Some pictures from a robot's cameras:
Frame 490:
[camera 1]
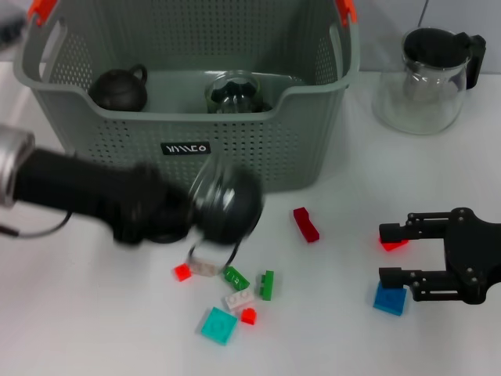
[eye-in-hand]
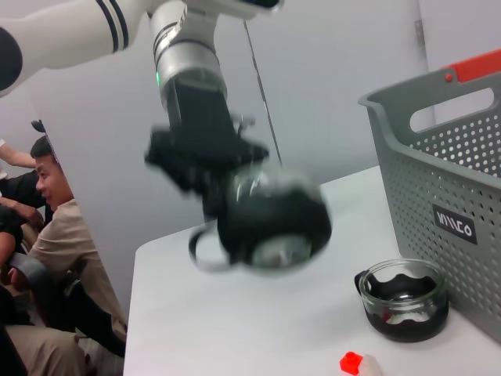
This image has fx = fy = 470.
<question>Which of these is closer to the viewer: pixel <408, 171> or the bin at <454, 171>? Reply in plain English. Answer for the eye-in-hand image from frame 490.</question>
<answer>When pixel <408, 171> and the bin at <454, 171> are compared by distance to the camera, the closer is the bin at <454, 171>.</answer>
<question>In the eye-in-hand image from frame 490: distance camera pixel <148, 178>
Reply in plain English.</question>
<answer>Pixel <148, 178> has a depth from the camera of 0.893 m.</answer>
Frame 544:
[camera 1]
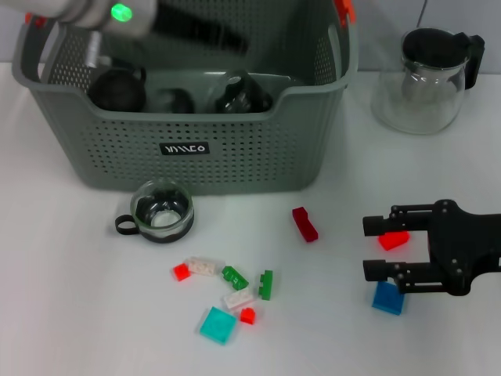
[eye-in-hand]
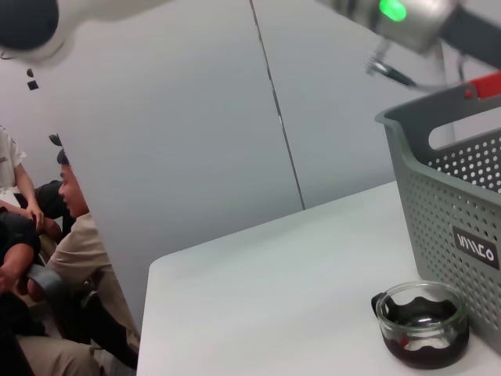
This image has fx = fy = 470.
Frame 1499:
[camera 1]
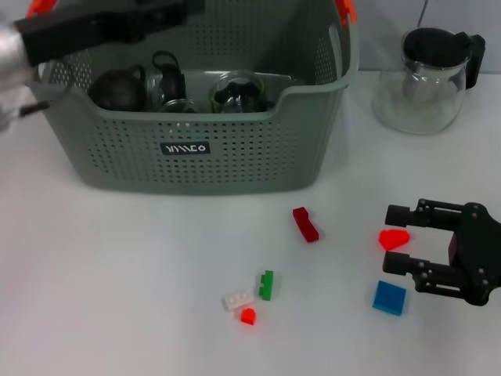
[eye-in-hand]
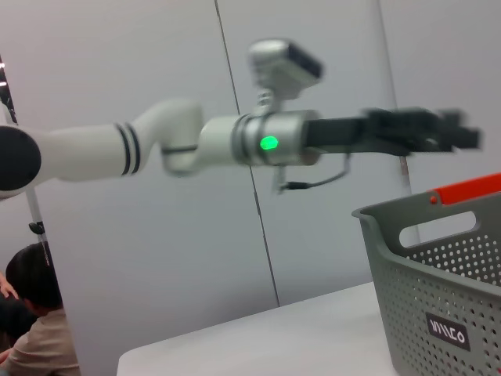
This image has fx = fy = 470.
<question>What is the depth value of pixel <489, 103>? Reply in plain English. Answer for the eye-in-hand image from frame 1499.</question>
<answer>The estimated depth of pixel <489, 103> from the camera is 0.705 m.</answer>
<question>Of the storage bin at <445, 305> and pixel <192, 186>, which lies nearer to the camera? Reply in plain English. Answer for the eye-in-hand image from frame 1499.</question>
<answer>Between the storage bin at <445, 305> and pixel <192, 186>, the one that comes first in depth is the storage bin at <445, 305>.</answer>
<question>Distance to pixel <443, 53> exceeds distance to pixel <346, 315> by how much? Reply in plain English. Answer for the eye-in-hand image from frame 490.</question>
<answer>Subtracting the depth of pixel <346, 315> from that of pixel <443, 53> gives 0.313 m.</answer>
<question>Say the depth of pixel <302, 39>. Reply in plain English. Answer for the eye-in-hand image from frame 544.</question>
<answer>The camera sees pixel <302, 39> at a depth of 0.831 m.</answer>
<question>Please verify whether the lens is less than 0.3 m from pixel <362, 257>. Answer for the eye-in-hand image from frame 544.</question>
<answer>No</answer>
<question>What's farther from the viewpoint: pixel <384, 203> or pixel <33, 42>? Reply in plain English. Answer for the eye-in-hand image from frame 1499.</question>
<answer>Between pixel <384, 203> and pixel <33, 42>, the greater distance from the camera belongs to pixel <33, 42>.</answer>
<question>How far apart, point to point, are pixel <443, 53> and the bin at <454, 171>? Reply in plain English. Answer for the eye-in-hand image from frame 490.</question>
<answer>The Euclidean distance from pixel <443, 53> to the bin at <454, 171> measures 0.517 m.</answer>
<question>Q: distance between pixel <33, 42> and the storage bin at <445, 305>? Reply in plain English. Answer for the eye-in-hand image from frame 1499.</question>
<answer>Straight-line distance, pixel <33, 42> to the storage bin at <445, 305>: 0.791 m.</answer>
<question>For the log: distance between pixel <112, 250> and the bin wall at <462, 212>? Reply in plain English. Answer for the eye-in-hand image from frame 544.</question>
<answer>The vector from pixel <112, 250> to the bin wall at <462, 212> has a length of 0.694 m.</answer>
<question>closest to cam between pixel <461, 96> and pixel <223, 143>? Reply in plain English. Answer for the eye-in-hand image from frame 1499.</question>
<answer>Between pixel <461, 96> and pixel <223, 143>, the one closer to the camera is pixel <223, 143>.</answer>
